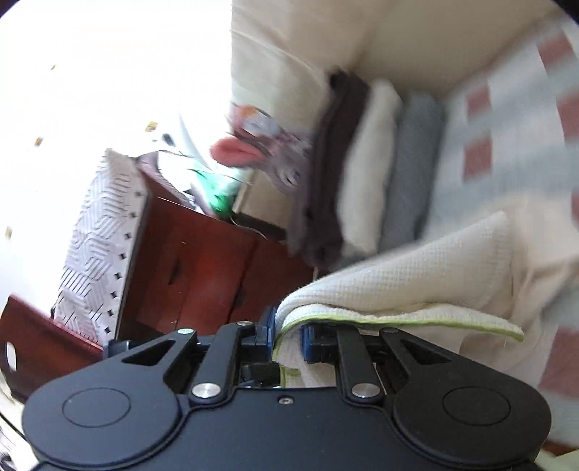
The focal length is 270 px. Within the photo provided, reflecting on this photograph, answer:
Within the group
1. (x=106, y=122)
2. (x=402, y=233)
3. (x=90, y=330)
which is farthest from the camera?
(x=106, y=122)

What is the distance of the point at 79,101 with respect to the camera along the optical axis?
3.003 ft

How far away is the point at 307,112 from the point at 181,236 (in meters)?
0.475

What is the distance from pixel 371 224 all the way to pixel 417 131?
19.0cm

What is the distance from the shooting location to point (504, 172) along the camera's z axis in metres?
0.261

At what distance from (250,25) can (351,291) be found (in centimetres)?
62.8

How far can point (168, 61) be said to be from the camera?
94.6cm

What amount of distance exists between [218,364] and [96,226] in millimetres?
610

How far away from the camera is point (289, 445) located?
0.136 feet

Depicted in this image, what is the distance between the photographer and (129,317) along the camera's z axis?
2.025 feet

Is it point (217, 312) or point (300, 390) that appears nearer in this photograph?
point (300, 390)

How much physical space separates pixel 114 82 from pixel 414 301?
154.2 centimetres

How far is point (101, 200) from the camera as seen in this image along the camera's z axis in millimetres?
501

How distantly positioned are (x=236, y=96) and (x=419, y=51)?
0.609 meters

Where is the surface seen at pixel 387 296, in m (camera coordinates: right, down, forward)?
(0.043, 0.018, 0.104)

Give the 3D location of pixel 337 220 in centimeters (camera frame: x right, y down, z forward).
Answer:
(9.4, -5.4, 45.6)

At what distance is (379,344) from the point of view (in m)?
0.083

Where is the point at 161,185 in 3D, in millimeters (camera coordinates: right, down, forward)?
(-312, -170, 623)

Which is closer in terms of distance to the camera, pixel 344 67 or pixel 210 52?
pixel 344 67

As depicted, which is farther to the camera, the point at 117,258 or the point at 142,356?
the point at 117,258

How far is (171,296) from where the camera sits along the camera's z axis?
663 millimetres

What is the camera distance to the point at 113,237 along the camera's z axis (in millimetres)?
525

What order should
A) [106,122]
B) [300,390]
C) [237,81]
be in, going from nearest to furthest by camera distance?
[300,390] → [237,81] → [106,122]
